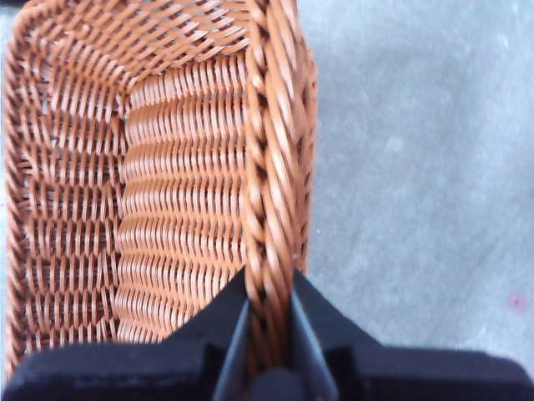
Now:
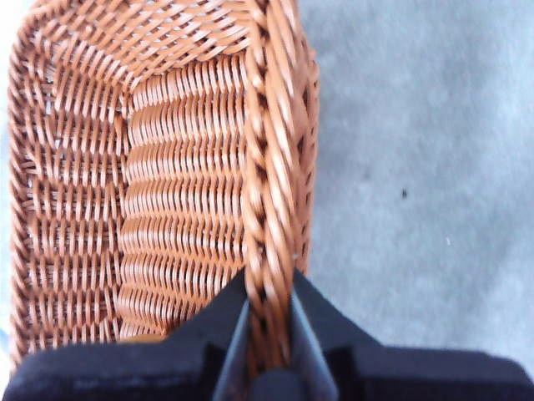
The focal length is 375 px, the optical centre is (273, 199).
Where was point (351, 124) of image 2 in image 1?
hidden
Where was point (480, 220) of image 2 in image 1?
[340, 216]
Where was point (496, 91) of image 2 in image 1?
[353, 120]
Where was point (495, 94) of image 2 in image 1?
[352, 123]
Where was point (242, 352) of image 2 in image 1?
on the gripper
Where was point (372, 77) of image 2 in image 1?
hidden
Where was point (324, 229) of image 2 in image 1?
hidden
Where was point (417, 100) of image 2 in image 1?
hidden
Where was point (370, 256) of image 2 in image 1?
hidden
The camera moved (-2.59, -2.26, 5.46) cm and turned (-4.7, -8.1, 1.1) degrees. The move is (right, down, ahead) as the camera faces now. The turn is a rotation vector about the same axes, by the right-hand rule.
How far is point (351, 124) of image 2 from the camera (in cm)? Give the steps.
In image 1: hidden, so can't triangulate
Depth ≈ 23.8 cm
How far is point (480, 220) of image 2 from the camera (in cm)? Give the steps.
In image 1: (340, 216)
Lens distortion: small
With the camera's turn undone = (340, 216) rotated by (4.7, 8.1, -1.1) degrees = (397, 183)
Parallax in x = 397 - 480 = -83 px
Pixels from centre = 397 - 273 = 124 px
Depth = (focal length × move right - pixels from centre × move ahead) / parallax = (375 × (-2.59) - 124 × 5.46) / (-83) = (-971.25 - 677.04) / (-83) = -1648.29 / (-83) = 19.9 cm
